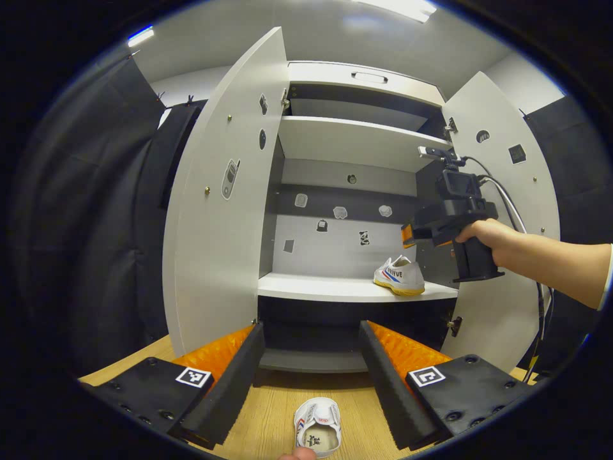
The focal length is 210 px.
Operator: The surface at (305,217) is how far from the camera? No need to be exact.
Robot: 72 cm.
Operator: The surface at (334,167) is how far from the camera? No need to be exact.
Robot: 72 cm.
Operator: The surface at (327,107) is how far from the camera? No need to be exact.
Robot: 60 cm.
Operator: The surface at (366,311) is how far from the camera? No need to be exact.
Robot: 65 cm.
Operator: The surface at (272,271) is how far from the camera? No need to be exact.
Robot: 70 cm.
Operator: The surface at (255,211) is how far from the camera? No need to be exact.
Robot: 36 cm.
Operator: How far off is the surface at (255,211) from the surface at (222,275)? No need to be exact.
Robot: 17 cm.
Operator: From this vantage point, how far off is the surface at (222,275)? No need to be exact.
Robot: 23 cm.
